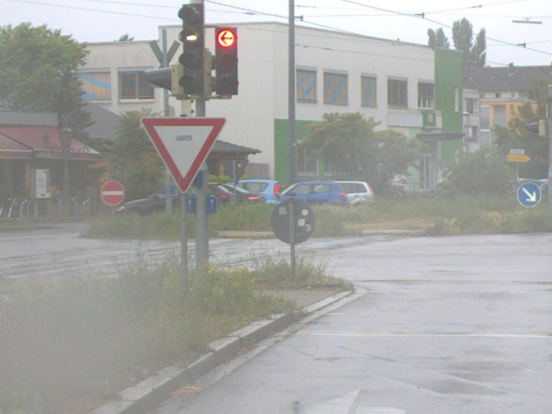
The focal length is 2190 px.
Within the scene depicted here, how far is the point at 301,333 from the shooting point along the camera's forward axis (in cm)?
2105

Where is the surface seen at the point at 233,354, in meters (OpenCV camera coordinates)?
(-0.35, 1.19, 17.66)

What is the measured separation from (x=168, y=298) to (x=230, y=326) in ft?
3.19

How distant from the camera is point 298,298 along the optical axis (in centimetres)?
2350

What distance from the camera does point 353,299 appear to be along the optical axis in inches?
1031

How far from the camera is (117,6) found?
21136 millimetres

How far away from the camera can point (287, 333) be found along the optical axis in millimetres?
20782

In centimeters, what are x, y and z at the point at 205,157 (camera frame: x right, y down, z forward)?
(-68, -48, 2128)

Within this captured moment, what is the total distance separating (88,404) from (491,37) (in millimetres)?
8854

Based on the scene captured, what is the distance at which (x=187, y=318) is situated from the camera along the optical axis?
683 inches

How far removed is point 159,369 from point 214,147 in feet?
18.4

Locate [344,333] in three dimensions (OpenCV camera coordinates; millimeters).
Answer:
(661, 1219, 21148)

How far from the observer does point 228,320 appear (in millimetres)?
20762

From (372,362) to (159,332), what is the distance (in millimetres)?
4697

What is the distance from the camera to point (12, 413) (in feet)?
42.3

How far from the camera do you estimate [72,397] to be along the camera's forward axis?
13.3 meters
